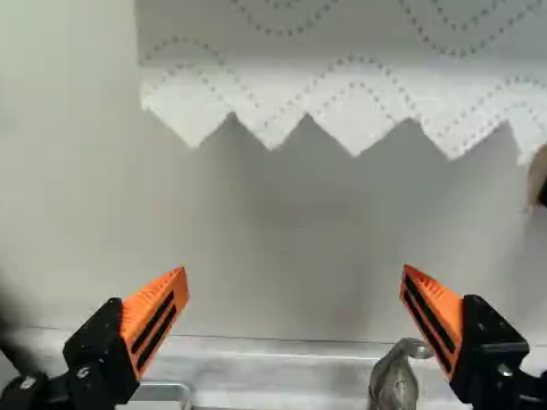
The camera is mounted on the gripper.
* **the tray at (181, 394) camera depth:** 42 cm
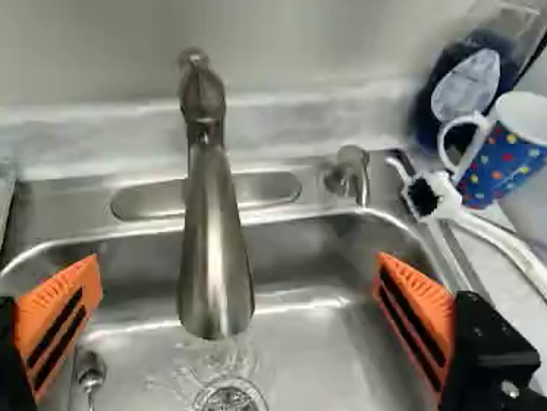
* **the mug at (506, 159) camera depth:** 44 cm
